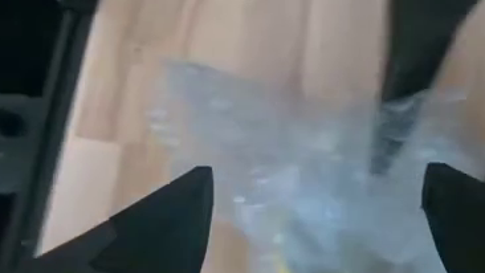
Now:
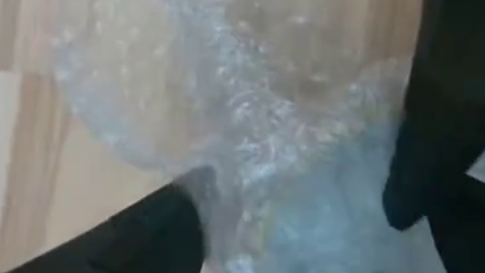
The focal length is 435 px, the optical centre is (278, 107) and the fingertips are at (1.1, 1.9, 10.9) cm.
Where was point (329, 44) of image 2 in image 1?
[349, 121]
